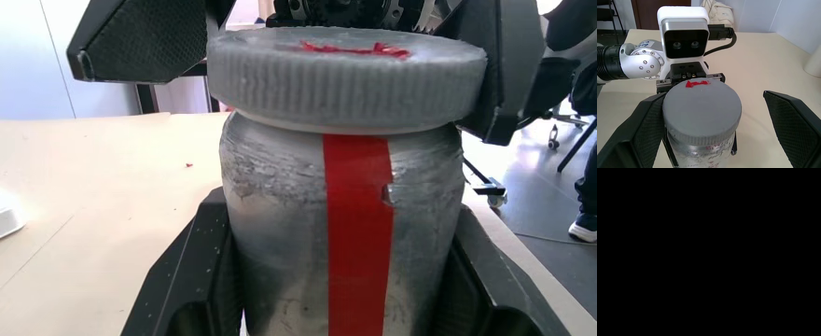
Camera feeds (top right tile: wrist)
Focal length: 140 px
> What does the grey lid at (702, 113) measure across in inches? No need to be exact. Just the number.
2
